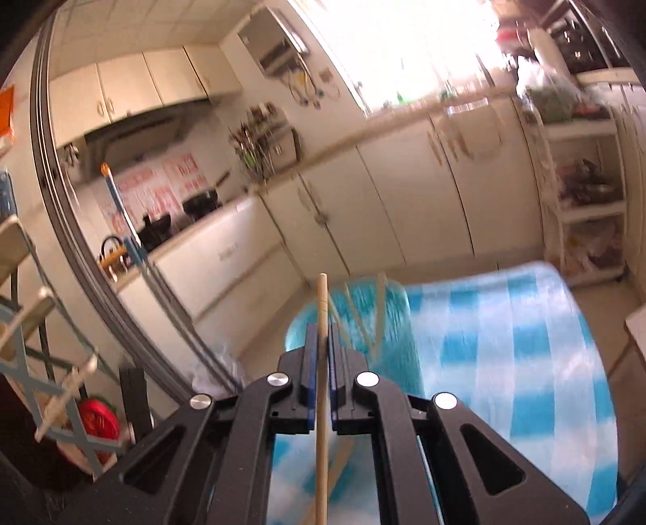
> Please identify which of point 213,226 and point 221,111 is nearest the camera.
point 213,226
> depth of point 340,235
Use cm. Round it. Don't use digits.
one hundred thirty-six centimetres
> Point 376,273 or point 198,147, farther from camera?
point 198,147
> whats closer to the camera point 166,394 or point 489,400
point 489,400
